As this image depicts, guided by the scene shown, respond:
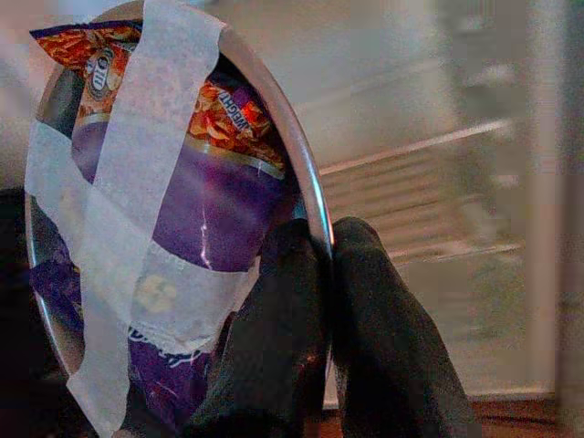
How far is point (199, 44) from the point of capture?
101 millimetres

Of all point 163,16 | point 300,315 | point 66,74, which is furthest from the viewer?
point 66,74

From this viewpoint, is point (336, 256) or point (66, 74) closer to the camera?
point (336, 256)

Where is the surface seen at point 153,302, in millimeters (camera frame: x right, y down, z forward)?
(-44, 28, 117)

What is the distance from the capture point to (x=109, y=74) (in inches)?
4.52

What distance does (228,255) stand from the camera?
111mm

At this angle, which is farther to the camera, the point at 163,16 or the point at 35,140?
the point at 35,140

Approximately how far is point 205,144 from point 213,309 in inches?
1.97

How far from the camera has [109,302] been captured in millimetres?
126

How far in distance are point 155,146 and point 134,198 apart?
18 mm

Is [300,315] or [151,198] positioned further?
[151,198]

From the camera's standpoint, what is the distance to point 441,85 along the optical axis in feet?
1.894

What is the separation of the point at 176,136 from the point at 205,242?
32mm

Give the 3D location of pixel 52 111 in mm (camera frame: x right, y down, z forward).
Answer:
(-98, -42, 151)

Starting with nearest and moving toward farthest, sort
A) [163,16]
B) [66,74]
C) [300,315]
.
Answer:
1. [300,315]
2. [163,16]
3. [66,74]

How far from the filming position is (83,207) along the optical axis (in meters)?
0.127

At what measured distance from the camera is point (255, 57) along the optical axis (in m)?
0.097

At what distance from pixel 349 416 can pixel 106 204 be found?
0.325ft

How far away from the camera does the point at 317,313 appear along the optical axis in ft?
0.210

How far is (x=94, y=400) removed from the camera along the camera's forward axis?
0.143 meters

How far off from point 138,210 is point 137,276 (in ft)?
0.070

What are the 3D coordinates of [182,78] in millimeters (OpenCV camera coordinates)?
(-31, -38, 104)

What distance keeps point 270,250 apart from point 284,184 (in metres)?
0.025
